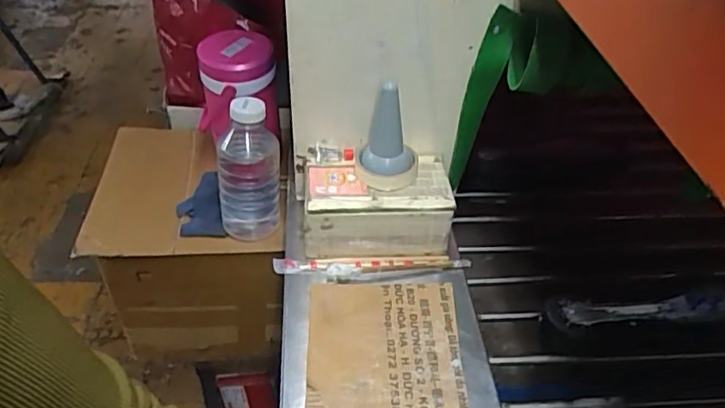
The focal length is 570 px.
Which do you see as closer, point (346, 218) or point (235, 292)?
point (346, 218)

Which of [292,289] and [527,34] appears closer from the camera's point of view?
[527,34]

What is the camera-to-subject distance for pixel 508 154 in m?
0.941

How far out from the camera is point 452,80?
0.744 metres

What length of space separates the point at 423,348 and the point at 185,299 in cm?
47.7

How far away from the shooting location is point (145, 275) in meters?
0.918

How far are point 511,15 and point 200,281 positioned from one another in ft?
2.031

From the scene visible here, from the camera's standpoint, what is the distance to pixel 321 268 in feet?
2.533

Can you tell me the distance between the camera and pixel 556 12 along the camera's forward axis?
664 millimetres

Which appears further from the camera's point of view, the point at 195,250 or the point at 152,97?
the point at 152,97

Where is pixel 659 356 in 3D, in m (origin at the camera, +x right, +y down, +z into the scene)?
(0.380, 0.196, 0.735)

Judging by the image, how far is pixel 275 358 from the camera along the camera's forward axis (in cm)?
115.4

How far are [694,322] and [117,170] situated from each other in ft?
3.009

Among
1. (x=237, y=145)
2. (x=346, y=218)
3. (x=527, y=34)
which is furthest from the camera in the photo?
(x=237, y=145)

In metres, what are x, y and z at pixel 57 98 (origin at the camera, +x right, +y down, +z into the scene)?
(-1.366, -0.472, 2.569)

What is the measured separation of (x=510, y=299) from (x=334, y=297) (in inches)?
12.70

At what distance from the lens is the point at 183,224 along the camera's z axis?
93.6 cm

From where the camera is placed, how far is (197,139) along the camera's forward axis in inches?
43.21

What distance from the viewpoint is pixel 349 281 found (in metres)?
0.746

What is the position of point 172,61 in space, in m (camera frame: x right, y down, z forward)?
(-0.372, -0.279, 1.124)

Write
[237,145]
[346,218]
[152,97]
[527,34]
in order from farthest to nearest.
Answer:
1. [152,97]
2. [237,145]
3. [346,218]
4. [527,34]

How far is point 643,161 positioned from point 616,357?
384 millimetres

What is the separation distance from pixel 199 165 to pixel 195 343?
1.078 feet
